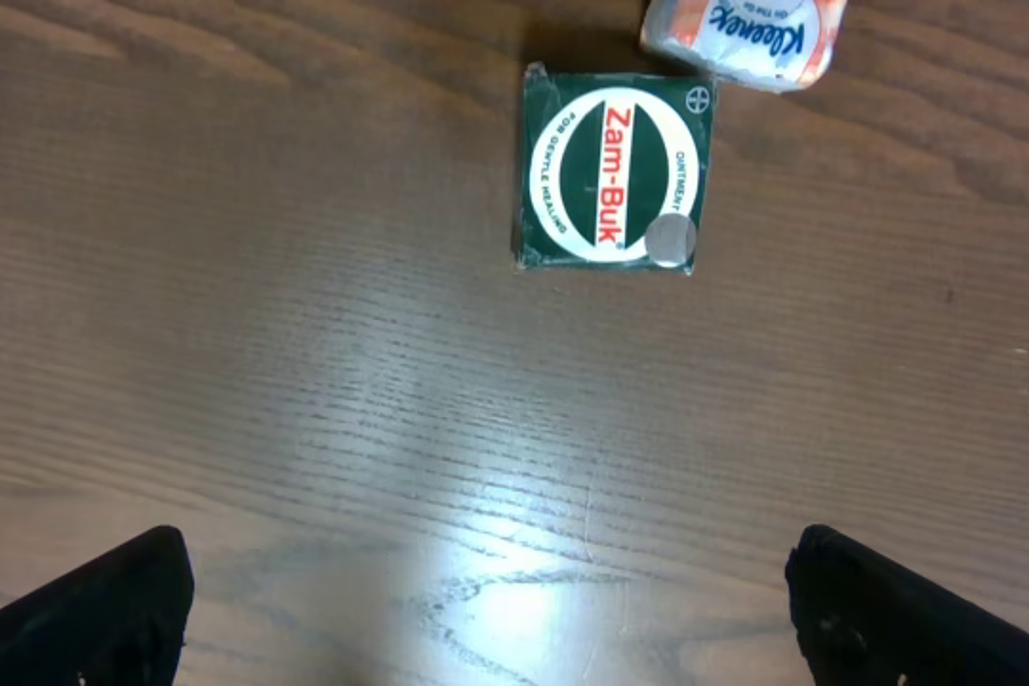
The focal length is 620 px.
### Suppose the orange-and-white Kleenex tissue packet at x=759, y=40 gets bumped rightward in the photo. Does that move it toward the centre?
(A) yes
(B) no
(B)

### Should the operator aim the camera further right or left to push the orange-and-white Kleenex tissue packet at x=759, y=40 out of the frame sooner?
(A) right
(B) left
(B)

